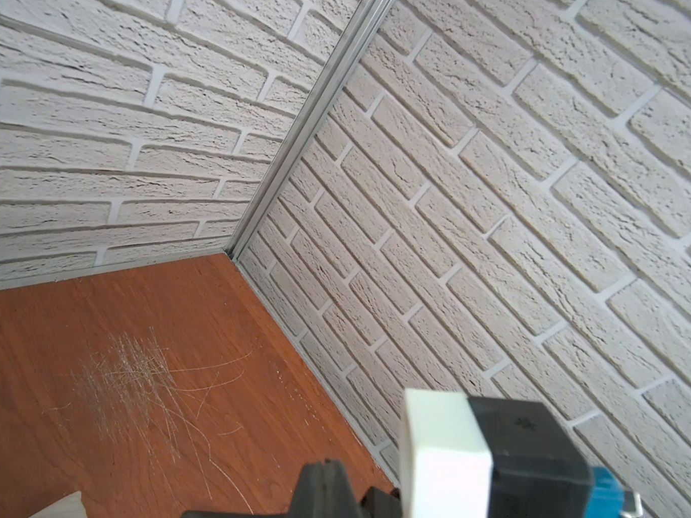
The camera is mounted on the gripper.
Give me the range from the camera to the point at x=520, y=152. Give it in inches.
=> 19.2 inches
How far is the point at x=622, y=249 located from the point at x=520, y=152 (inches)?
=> 6.7 inches
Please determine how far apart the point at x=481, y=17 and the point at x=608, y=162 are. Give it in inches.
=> 9.7 inches
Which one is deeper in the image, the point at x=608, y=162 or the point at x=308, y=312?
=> The point at x=308, y=312
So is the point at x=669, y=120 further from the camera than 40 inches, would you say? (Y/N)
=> N
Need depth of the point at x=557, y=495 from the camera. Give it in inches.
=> 3.6 inches
